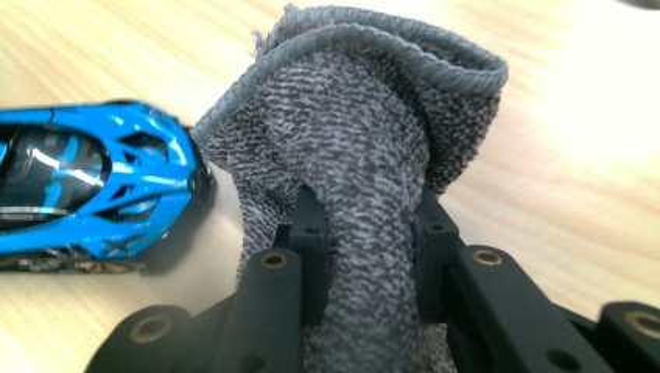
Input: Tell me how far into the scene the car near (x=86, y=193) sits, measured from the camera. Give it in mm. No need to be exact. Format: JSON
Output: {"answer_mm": 112}
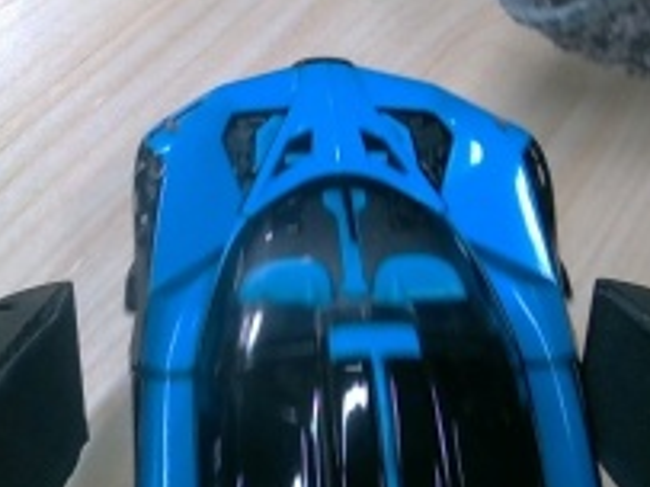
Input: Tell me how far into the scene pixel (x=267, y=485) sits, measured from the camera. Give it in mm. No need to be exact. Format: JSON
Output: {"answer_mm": 70}
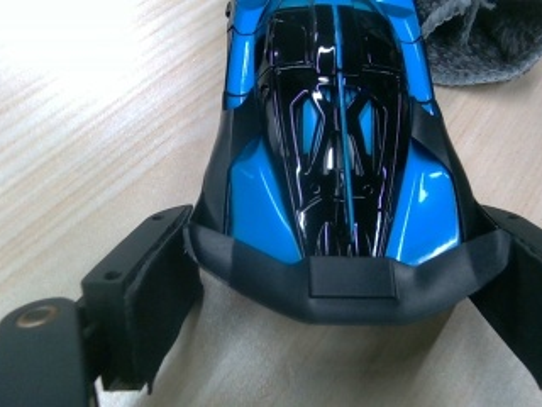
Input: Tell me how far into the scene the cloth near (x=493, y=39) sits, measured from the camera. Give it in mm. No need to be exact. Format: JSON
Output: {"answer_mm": 140}
